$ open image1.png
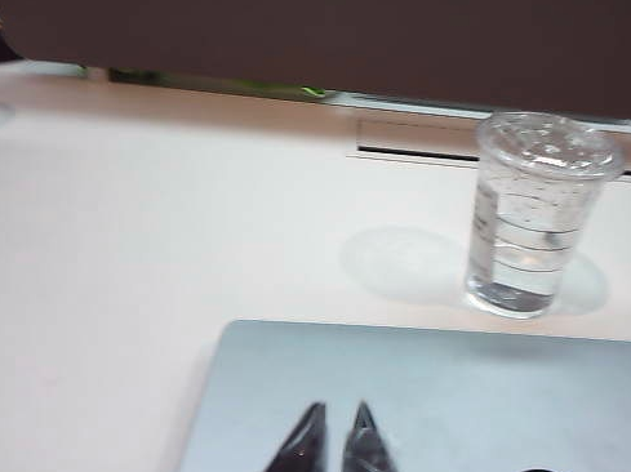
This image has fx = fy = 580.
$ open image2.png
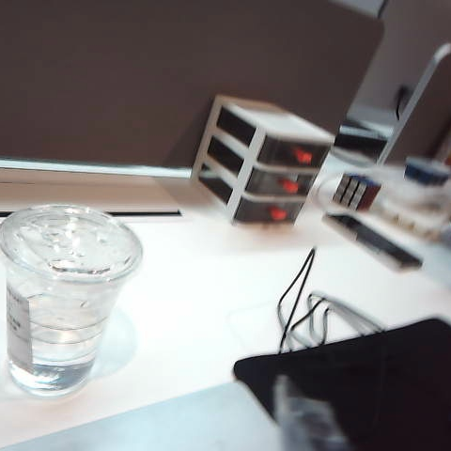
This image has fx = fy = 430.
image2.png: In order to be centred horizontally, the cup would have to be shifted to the right.
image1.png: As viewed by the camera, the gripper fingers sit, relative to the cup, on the left.
